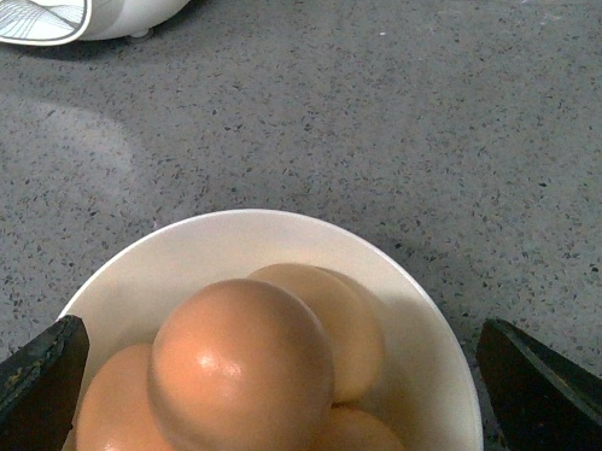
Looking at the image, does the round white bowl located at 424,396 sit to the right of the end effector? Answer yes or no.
Yes.
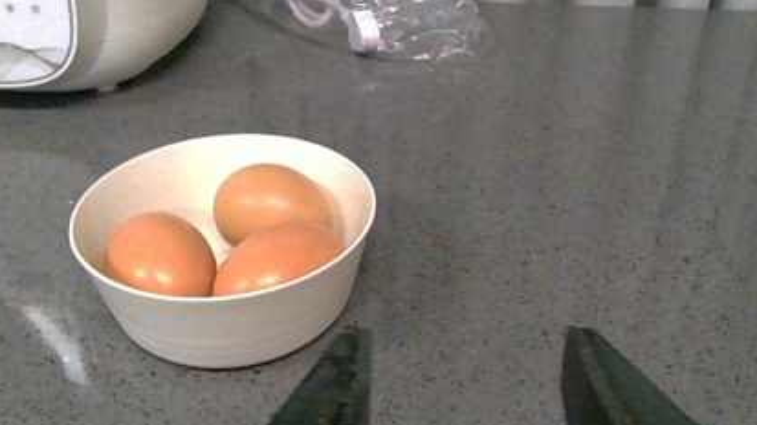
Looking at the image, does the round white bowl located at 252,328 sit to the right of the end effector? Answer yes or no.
No.
